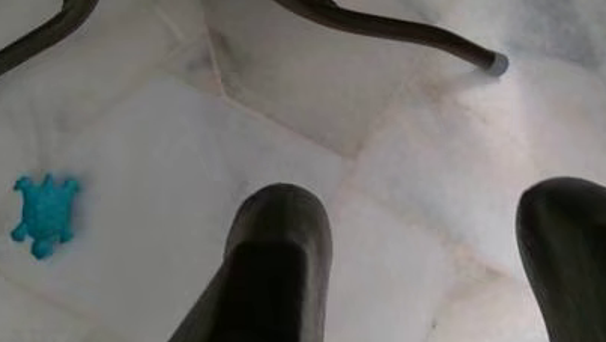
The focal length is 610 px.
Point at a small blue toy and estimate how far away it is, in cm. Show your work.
Pixel: (45, 213)
Endpoints: (37, 258), (48, 173)
Size in pixels = sqrt((48 - 37)^2 + (258 - 173)^2) = 86 px
True size ≈ 9.3 cm
Distance from the camera = focal length * true size / size in pixels = 610 * 9.3 / 86 = 66.0 cm
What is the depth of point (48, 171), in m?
0.684
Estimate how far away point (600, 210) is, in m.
0.085
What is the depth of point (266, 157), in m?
0.692
